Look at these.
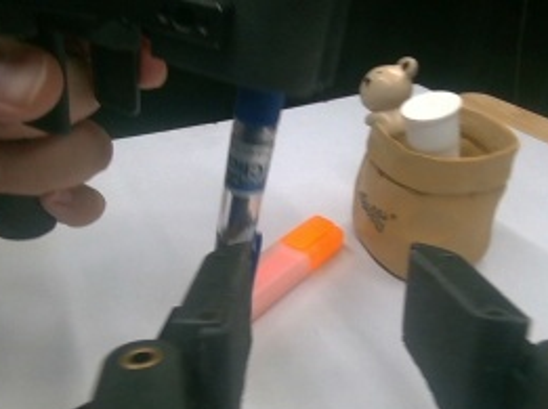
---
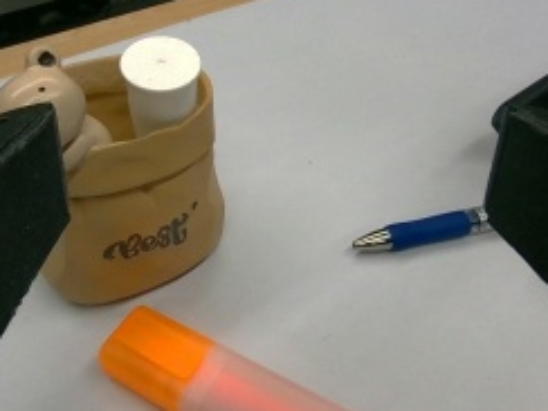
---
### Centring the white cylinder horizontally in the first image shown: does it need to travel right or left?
left

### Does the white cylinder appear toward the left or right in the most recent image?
left

